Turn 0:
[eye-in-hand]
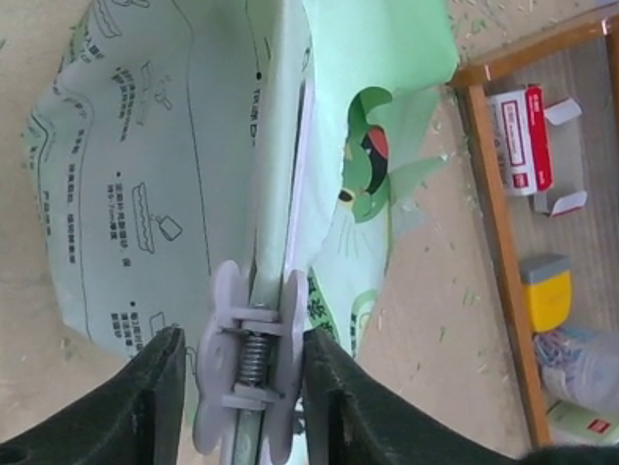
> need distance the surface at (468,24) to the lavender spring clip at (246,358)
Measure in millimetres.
Around 366 mm
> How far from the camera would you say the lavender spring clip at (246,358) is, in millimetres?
Around 145 mm
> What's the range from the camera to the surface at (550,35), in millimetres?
Around 440 mm
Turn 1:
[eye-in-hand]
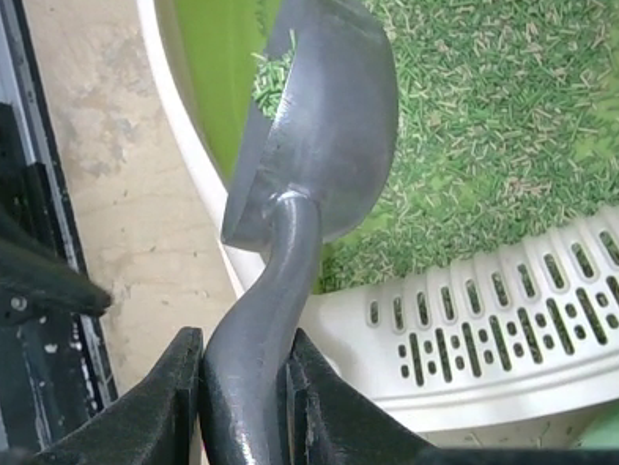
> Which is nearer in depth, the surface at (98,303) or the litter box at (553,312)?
The surface at (98,303)
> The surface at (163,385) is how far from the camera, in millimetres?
Around 101 mm
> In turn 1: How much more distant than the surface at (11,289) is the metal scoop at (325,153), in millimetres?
Around 54 mm
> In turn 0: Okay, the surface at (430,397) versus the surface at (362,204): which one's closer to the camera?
The surface at (362,204)
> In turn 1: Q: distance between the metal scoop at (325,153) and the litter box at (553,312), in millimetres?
Around 163 mm
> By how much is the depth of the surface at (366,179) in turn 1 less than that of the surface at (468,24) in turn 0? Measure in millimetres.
264 mm
